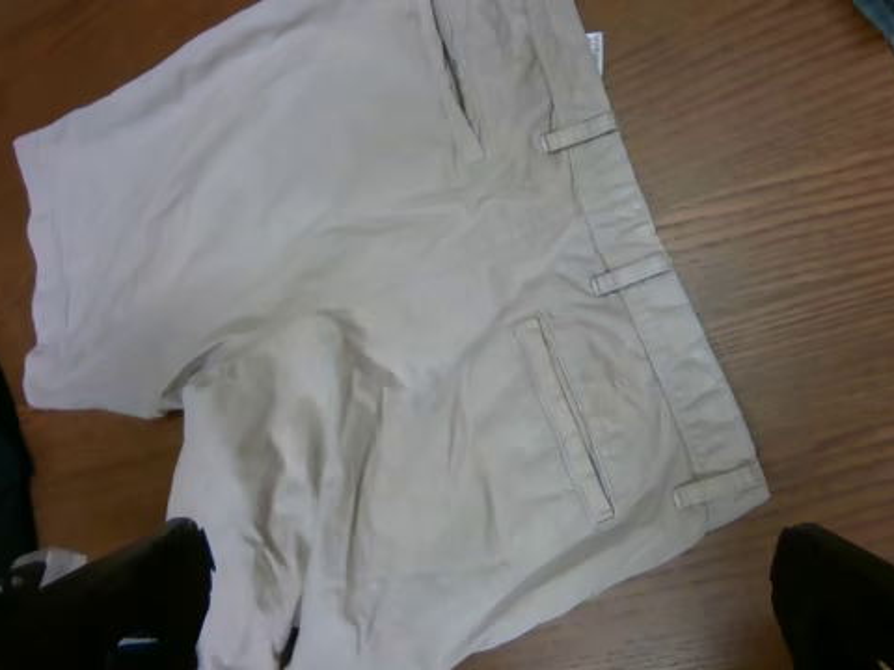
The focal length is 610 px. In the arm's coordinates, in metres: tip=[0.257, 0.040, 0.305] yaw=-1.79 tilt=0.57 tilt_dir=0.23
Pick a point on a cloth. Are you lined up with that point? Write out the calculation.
Cloth: pixel (352, 263)
Spot straight below the gripper: (621, 421)
Offset right in the picture ≈ -0.201 m
Offset up in the picture ≈ 0.116 m
Picture right, in the arm's axes = (cos(yaw), sin(yaw)) = (cos(-1.79), sin(-1.79)) = (-0.217, -0.976)
Picture up, in the arm's axes = (-sin(yaw), cos(yaw)) = (0.976, -0.217)
Move = offset right · picture right + offset up · picture up = -0.201 · (-0.217, -0.976) + 0.116 · (0.976, -0.217) = (0.157, 0.171) m
Target = tip + move = (0.257, 0.040) + (0.157, 0.171) = (0.414, 0.211) m
Length of the move = √(0.157² + 0.171²) = 0.232 m
Lined up (within 0.02 m)? 0.232 ≥ 0.02, so no
